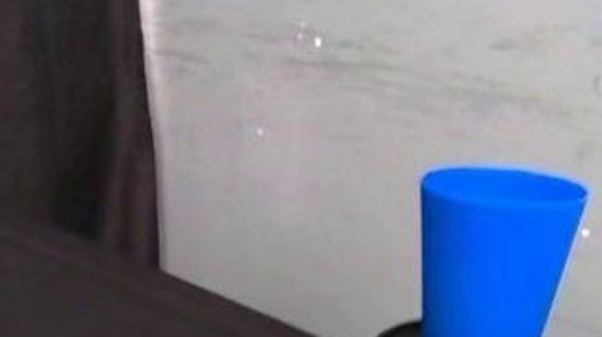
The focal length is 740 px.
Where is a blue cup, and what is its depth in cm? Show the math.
Pixel: (501, 225)
Opposite edges: (422, 279), (559, 279)
Span in pixels = 559 - 422 = 137 px
True span ≈ 5.0 cm
Depth = focal length × true span / span in pixels = 740 × 5.0 / 137 = 27.0 cm
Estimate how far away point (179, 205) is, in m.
1.097
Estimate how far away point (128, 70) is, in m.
1.026
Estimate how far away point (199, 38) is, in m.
0.970
